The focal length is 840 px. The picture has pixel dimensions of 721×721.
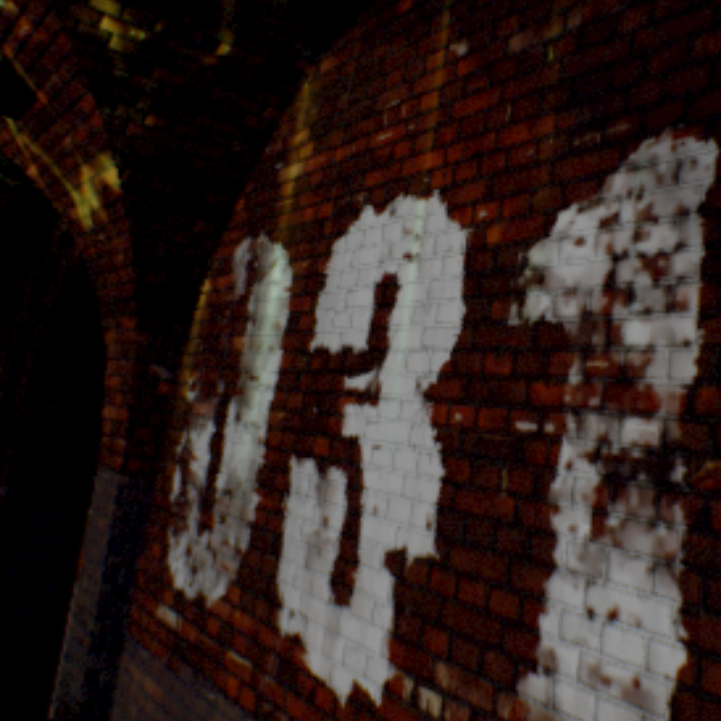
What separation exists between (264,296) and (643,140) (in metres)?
2.53

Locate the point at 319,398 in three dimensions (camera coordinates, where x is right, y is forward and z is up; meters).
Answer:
(-0.16, 3.82, -0.14)

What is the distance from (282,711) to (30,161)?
400 cm

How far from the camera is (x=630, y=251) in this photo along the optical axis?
2.37 metres

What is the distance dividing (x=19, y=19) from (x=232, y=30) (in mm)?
1063

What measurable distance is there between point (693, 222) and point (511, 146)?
0.91 meters

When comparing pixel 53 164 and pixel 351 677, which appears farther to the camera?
pixel 53 164

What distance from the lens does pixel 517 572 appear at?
260 centimetres

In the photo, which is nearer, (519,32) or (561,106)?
(561,106)

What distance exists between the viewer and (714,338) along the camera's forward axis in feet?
6.84

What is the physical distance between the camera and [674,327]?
2.20 meters

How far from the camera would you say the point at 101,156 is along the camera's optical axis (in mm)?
4809

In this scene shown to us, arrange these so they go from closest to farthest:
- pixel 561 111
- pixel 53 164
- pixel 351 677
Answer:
pixel 561 111 < pixel 351 677 < pixel 53 164

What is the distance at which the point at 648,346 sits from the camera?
7.44 feet

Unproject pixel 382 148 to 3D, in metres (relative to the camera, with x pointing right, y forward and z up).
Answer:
(0.11, 3.70, 0.96)

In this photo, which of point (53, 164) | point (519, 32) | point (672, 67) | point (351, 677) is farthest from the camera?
point (53, 164)

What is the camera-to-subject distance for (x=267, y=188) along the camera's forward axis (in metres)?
4.72

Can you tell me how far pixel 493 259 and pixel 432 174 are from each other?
23.4 inches

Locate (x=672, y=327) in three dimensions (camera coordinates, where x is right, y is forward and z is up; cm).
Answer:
(86, 221, 10)

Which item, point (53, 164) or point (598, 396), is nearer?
point (598, 396)

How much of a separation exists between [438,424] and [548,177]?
37.9 inches

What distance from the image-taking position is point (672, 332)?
220 centimetres

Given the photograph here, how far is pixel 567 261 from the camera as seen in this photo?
8.50 ft
